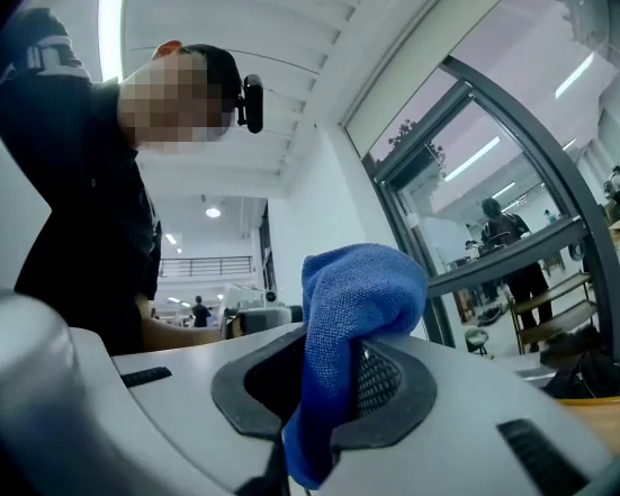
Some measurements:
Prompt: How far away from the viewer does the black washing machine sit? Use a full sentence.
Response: I don't see a black washing machine.

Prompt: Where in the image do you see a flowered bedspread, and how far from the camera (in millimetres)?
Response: This image doesn't seem to have a flowered bedspread in it.

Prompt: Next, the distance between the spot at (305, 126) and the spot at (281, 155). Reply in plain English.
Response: Straight-line distance, the spot at (305, 126) to the spot at (281, 155): 641 millimeters.

